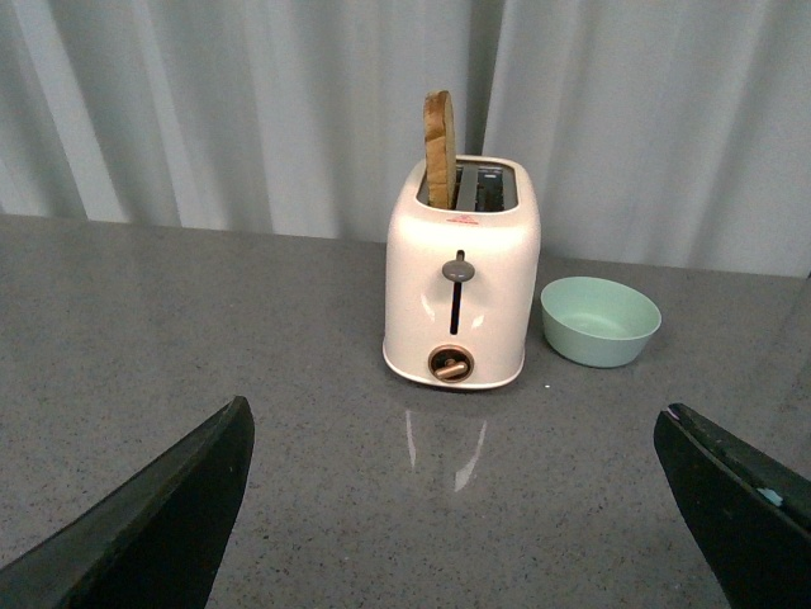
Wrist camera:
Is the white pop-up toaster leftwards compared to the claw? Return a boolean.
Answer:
False
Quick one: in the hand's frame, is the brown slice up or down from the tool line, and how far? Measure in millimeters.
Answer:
Up by 5 millimetres.
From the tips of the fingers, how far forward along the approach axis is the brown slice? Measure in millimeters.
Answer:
364 millimetres.
